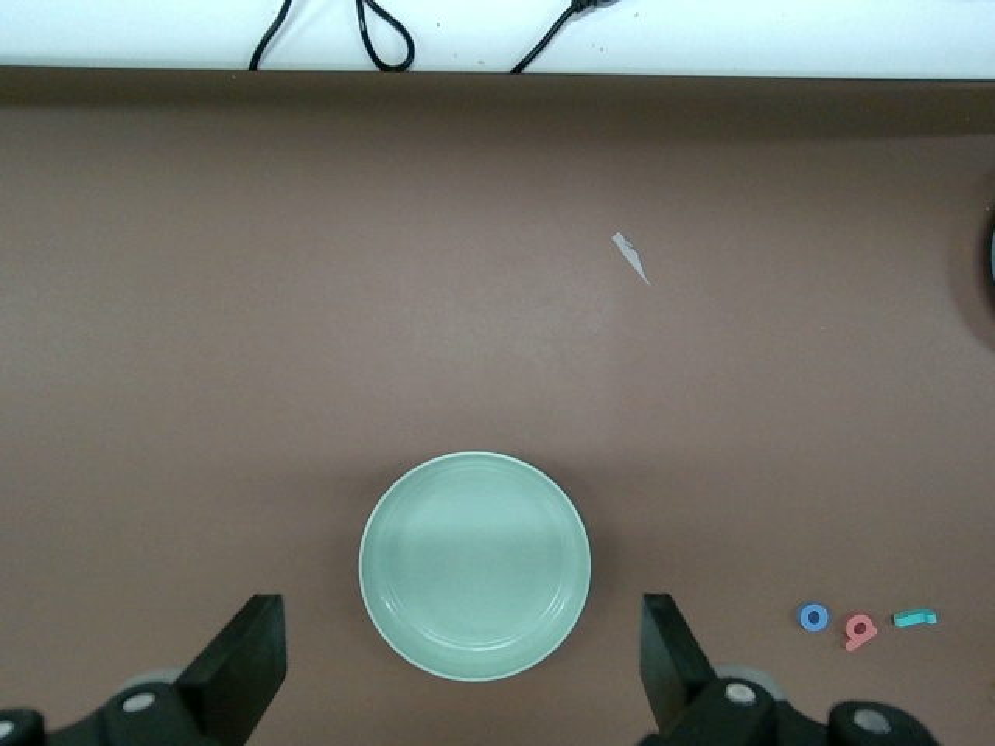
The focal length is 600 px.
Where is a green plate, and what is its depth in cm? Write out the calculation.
Pixel: (474, 552)
Edge pixels: (359, 566), (590, 566)
Size in the image = 590 - 359 = 231 px
Physical size ≈ 19.9 cm
Distance from the camera = focal length · physical size / size in the image = 600 · 19.9 / 231 = 51.7 cm
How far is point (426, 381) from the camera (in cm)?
54.4
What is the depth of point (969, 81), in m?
0.551
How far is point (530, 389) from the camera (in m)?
0.544
